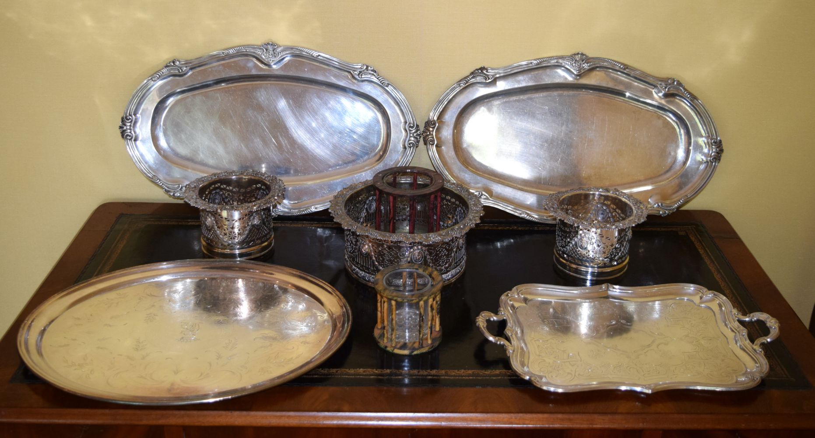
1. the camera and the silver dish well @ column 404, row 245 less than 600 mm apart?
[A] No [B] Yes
A
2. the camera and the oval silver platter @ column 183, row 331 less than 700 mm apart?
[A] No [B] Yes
A
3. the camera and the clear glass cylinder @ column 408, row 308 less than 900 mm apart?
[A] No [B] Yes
A
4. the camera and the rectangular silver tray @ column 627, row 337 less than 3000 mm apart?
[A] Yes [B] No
A
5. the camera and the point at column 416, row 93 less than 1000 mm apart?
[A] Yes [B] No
B
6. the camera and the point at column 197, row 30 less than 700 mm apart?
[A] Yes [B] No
B
